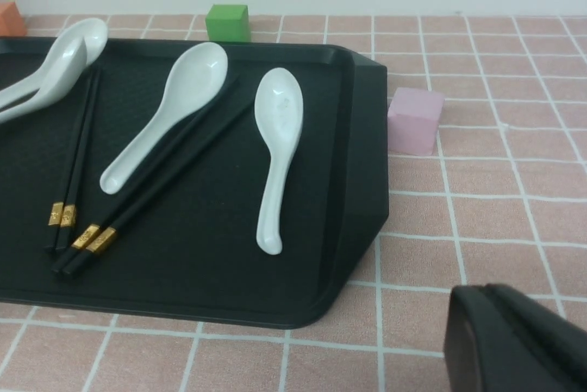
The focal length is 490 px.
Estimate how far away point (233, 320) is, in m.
0.267
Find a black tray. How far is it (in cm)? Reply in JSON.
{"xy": [363, 164], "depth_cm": 31.6}
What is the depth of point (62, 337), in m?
0.281
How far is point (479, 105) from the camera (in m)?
0.409
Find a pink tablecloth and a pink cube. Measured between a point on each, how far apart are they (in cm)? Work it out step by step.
Pink tablecloth: at (499, 179), depth ≈ 34.6 cm
Pink cube: at (413, 128), depth ≈ 35.5 cm
Gap across the image ≈ 6.8 cm
Depth gap = 35.5 − 34.6 = 0.9 cm
Total distance = √(gap across the image² + depth gap²) = √(6.8² + 0.9²) = 6.9 cm
